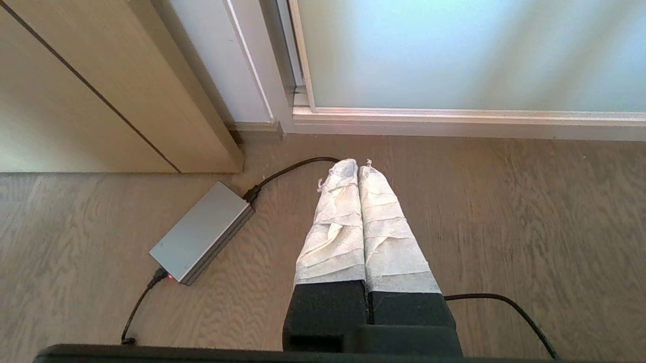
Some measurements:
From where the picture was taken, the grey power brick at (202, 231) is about 718 millimetres away.
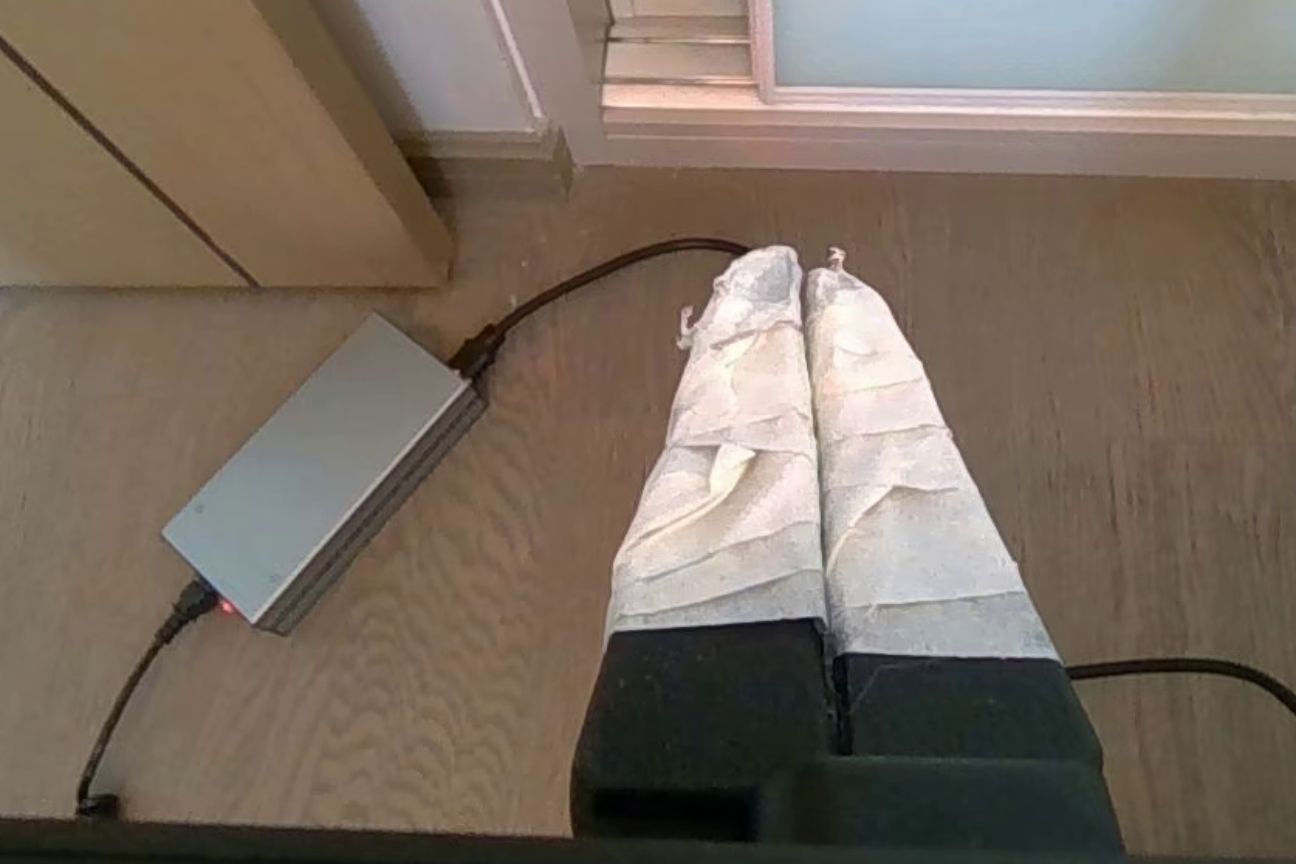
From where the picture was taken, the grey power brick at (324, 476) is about 714 millimetres away.
